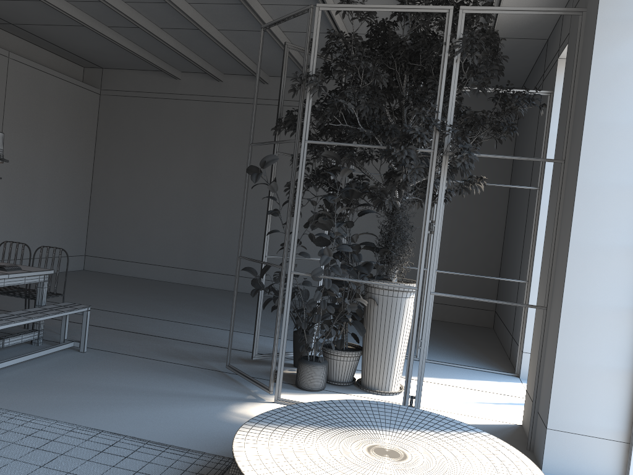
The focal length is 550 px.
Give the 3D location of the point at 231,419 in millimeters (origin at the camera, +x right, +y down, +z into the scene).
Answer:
(-658, 1405, 4245)

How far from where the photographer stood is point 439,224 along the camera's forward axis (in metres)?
4.40

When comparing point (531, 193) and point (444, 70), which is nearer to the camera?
point (444, 70)

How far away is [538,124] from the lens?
7.33 m

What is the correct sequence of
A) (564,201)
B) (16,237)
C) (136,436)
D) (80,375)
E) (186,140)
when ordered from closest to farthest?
1. (136,436)
2. (564,201)
3. (80,375)
4. (16,237)
5. (186,140)

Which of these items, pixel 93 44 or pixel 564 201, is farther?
pixel 93 44

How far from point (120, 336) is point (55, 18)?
5455 millimetres

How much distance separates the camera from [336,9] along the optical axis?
4.58 meters

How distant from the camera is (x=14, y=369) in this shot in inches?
191

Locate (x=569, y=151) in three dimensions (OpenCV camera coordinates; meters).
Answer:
(1.92, -0.65, 4.16)

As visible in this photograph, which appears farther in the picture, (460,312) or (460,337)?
(460,312)

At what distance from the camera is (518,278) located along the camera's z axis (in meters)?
7.47

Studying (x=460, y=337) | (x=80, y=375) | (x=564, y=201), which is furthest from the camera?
(x=460, y=337)

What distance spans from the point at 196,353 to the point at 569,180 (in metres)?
4.13

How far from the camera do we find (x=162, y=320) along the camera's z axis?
7577mm

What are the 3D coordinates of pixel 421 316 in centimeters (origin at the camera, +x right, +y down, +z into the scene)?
(130, 99, 683)

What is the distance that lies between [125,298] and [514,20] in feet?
23.0

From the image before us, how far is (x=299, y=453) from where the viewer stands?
288 cm

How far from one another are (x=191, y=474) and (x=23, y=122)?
8529mm

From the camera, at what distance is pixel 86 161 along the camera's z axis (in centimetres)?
1148

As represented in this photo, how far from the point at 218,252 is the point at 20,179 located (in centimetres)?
380

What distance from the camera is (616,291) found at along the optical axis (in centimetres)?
376

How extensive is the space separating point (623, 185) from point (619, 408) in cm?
153
